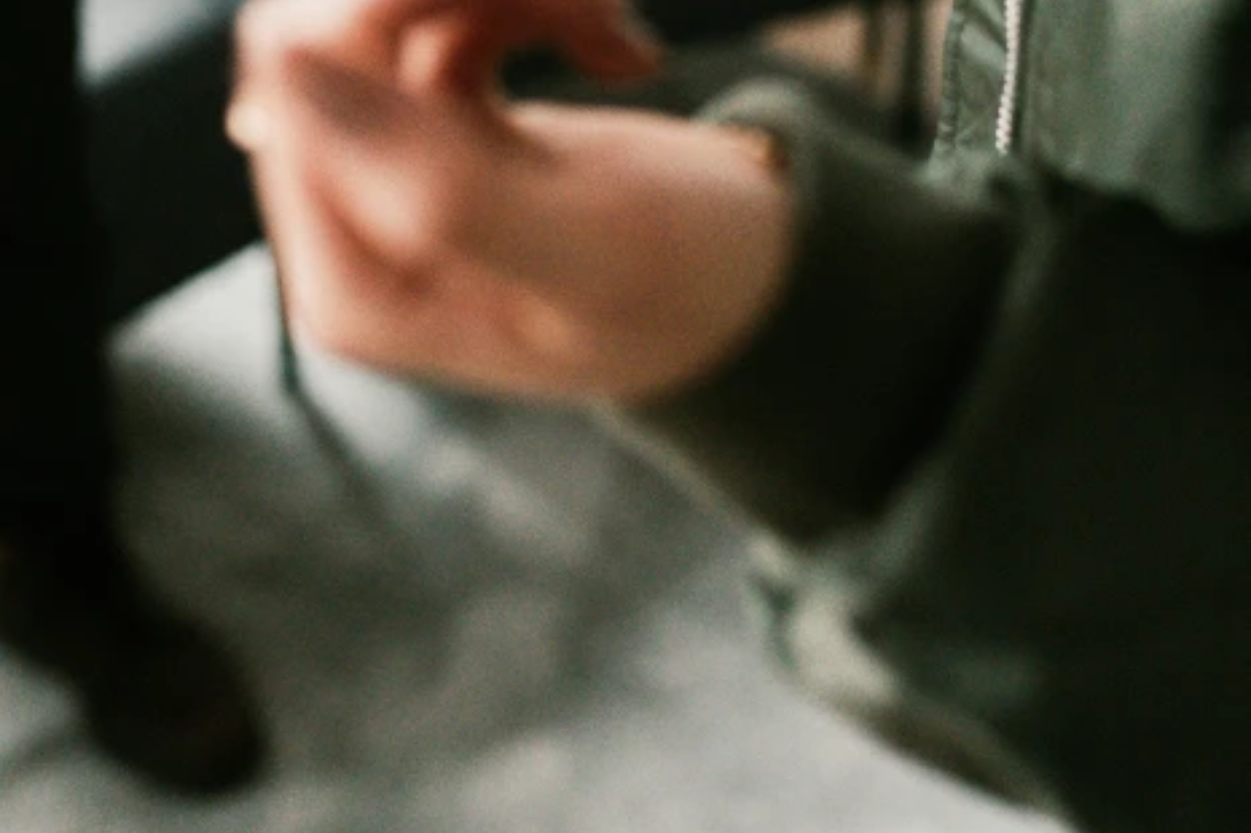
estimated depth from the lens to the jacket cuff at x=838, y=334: 0.558 metres.
